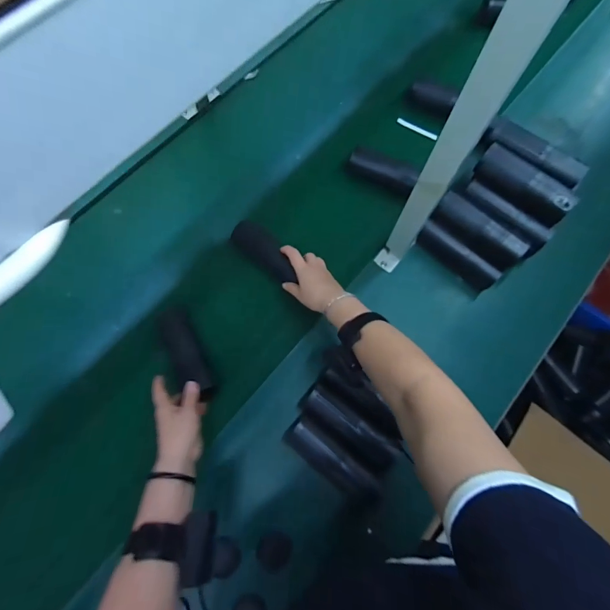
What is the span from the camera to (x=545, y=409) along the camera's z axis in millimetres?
1046

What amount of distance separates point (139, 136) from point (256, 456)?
582 millimetres

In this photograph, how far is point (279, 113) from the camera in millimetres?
875

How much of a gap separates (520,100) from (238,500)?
39.56 inches

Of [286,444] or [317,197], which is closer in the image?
[286,444]

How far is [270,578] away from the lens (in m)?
0.533

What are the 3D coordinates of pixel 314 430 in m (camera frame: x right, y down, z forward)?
(0.014, 0.198, 0.569)

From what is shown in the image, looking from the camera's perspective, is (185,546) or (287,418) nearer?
(185,546)

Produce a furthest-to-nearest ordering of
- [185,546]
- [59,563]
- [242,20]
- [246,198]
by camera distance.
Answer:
[246,198]
[59,563]
[185,546]
[242,20]

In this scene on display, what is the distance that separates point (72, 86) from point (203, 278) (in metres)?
0.582

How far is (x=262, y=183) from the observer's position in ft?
2.973

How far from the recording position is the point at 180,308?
2.067ft

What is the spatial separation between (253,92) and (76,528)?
0.986 meters

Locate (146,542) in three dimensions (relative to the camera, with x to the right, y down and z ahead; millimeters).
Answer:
(-177, 267, 405)

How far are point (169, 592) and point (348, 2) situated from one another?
1070mm

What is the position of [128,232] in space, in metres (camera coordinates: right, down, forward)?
(-0.363, -0.149, 0.742)

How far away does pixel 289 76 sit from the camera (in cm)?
84.5

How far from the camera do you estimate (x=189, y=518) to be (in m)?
0.425

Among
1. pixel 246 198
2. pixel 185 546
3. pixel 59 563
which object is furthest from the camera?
pixel 246 198

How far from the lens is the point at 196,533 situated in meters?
0.411

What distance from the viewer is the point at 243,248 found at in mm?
658

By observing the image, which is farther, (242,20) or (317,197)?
(317,197)
